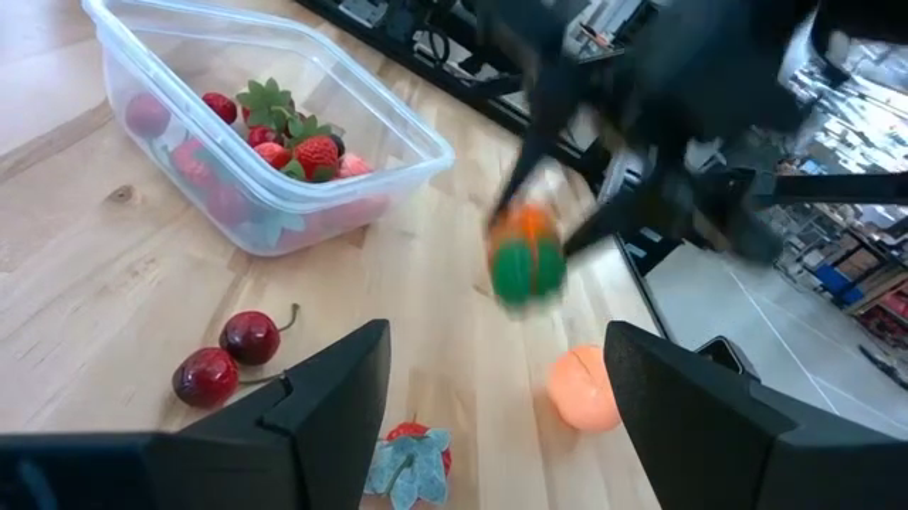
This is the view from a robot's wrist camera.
<question>Which direction, right or left as seen in the image, should the pale orange round fruit @ x=582, y=395 be nudged to get it closer to the wrinkled red cherry @ x=250, y=333?</question>
<answer>left</answer>
<question>To widen the gap between the pale orange round fruit @ x=582, y=395 and the wrinkled red cherry @ x=250, y=333 by moving only the wrinkled red cherry @ x=250, y=333, should it be shoved left or right in the image?</question>
<answer>left</answer>
<question>If a pan meant to centre the red strawberry @ x=146, y=112 went the right way but far too far, which edge of the view would the red strawberry @ x=146, y=112 drift toward, right or left?</question>
<answer>right</answer>
<question>Which side of the red strawberry @ x=146, y=112 do I nudge, right or left, so it ends up closer to the middle of the image?</question>
<answer>left</answer>
